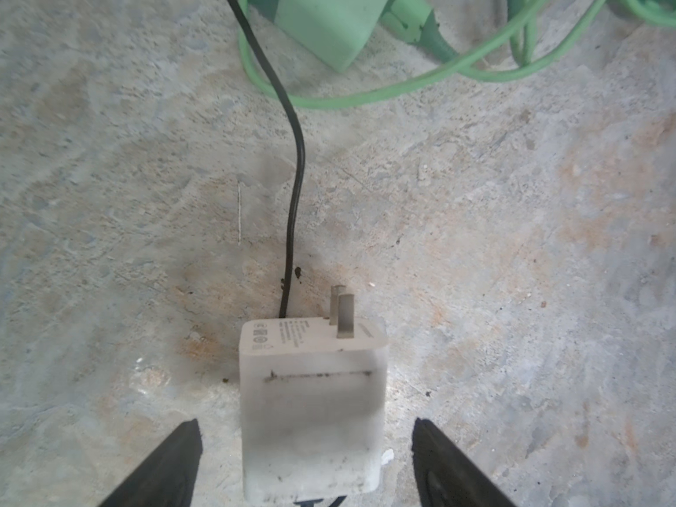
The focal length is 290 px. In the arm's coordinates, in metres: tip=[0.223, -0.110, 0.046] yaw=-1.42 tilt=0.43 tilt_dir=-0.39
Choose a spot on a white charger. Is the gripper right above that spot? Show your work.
White charger: at (313, 365)
Where the gripper would land: (299, 421)
Error right in the image ~ 0.005 m
Error up in the image ~ 0.018 m
Image right, in the arm's axes = (cos(yaw), sin(yaw)) = (cos(-1.42), sin(-1.42)) = (0.150, -0.989)
Image up, in the arm's axes = (-sin(yaw), cos(yaw)) = (0.989, 0.150)
Move = error right * image right + error up * image up = 0.005 * (0.150, -0.989) + 0.018 * (0.989, 0.150) = (0.019, -0.002) m
Goal = tip + move = (0.223, -0.110) + (0.019, -0.002) = (0.242, -0.112) m
Length of the move = sqrt(0.019**2 + (-0.002)**2) = 0.019 m
Lined up (within 0.02 m)? 0.019 < 0.02, so yes
